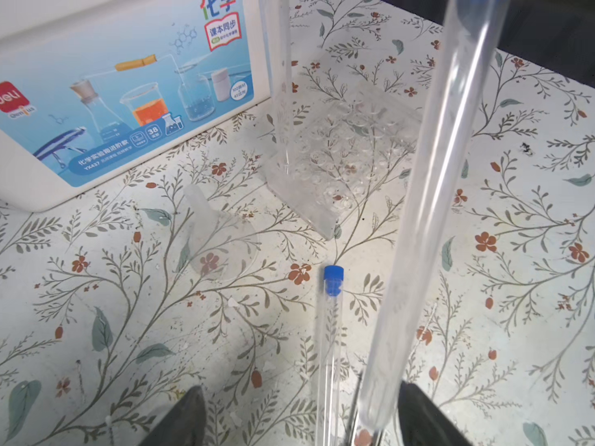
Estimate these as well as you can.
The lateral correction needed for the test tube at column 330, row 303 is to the right.
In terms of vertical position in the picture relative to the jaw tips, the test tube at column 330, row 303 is further up.
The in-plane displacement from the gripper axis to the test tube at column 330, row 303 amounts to 2.4 centimeters right and 4.6 centimeters down.
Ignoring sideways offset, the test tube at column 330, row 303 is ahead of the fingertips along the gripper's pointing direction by 10.9 centimeters.
